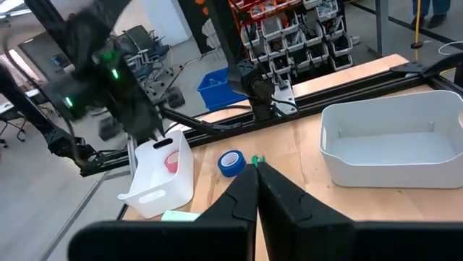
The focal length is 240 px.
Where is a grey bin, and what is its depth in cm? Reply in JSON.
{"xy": [391, 145], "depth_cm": 41.1}
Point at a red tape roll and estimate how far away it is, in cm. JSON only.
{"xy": [171, 161], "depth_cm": 60.1}
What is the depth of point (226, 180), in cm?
51.1
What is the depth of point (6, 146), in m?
5.401
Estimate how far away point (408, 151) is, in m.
0.391
